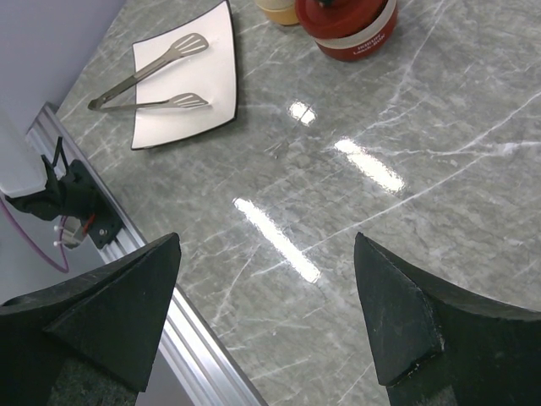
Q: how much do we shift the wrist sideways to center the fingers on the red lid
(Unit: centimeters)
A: 8 right
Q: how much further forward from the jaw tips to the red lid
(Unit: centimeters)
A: 33
